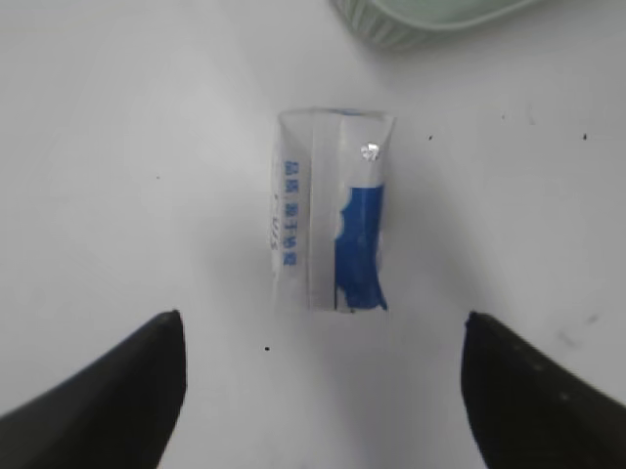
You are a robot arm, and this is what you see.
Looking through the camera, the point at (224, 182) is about twenty-five centimetres away.
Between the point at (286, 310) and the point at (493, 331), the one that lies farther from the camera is the point at (286, 310).
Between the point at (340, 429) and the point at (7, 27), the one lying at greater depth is the point at (340, 429).
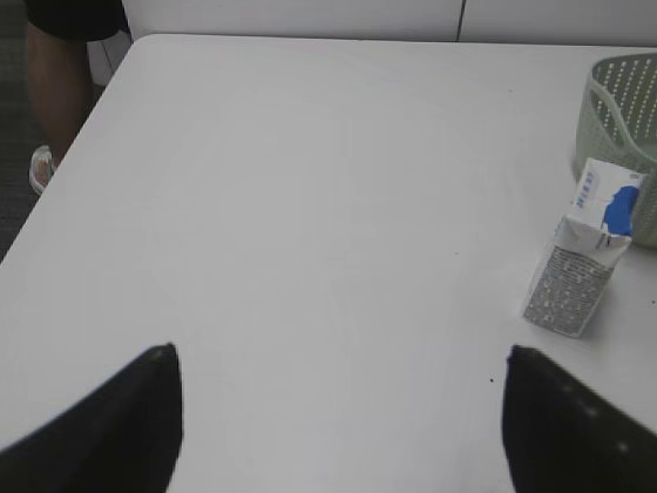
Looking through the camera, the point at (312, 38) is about seventy centimetres away.
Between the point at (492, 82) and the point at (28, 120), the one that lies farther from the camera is the point at (28, 120).
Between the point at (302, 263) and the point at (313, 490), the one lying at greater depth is the point at (302, 263).
